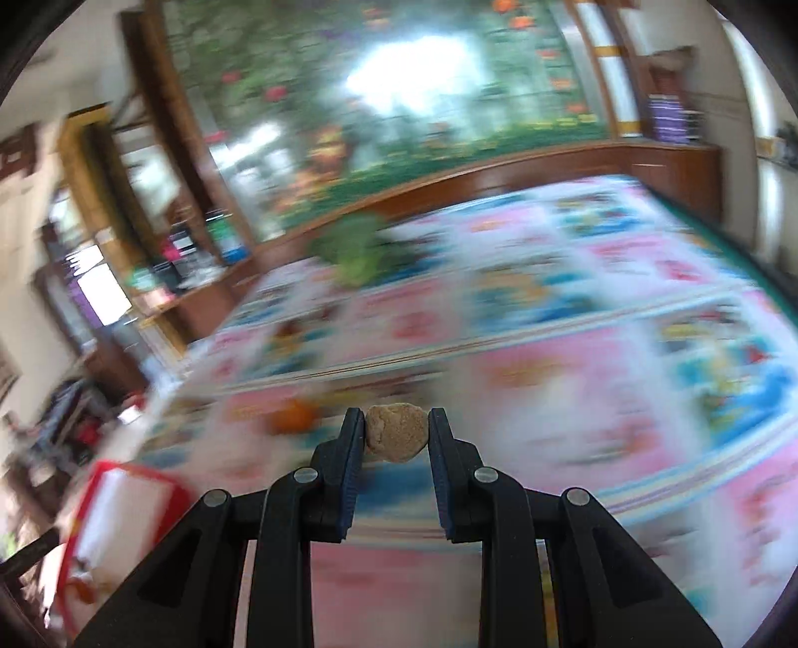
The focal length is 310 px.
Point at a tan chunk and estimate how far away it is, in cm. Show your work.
Location: (397, 430)
Edges: (397, 403), (397, 462)
Span in the image = 462 − 403 = 59 px
Physical span ≈ 2.3 cm
Depth = focal length × physical span / span in the image = 310 × 2.3 / 59 = 12.1 cm
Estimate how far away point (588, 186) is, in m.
0.39
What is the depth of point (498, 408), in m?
0.19
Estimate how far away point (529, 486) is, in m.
0.14
